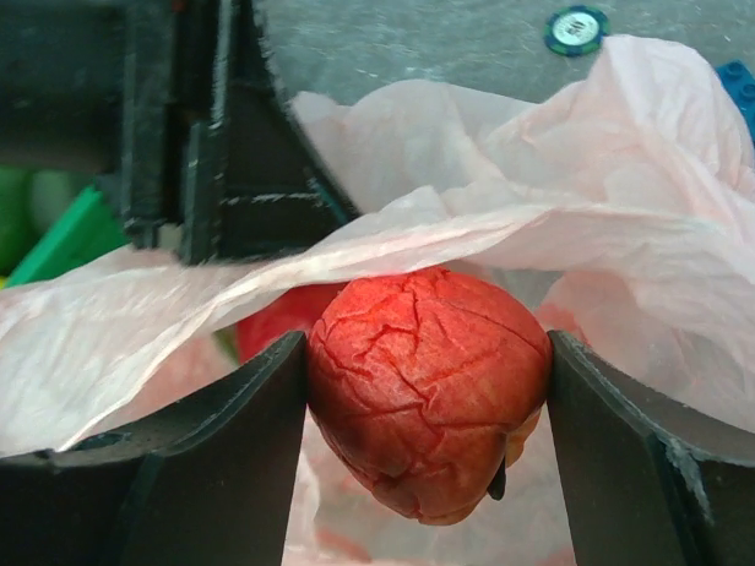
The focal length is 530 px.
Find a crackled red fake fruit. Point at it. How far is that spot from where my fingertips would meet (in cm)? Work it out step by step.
Where the fingertips would meet: pixel (429, 342), depth: about 14.9 cm
Crackled red fake fruit: pixel (430, 349), depth: about 11.8 cm
Ahead = object depth - fingertip depth = 11.8 - 14.9 = -3.1 cm
Right of the fingertips: about 0.0 cm
Down from the fingertips: about -0.2 cm
Total distance = sqrt(ahead^2 + right^2 + down^2) = sqrt((-3.1)^2 + 0.0^2 + (-0.2)^2) = 3.1 cm
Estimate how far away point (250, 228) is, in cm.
19.5
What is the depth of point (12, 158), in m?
0.156
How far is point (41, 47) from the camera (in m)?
0.147
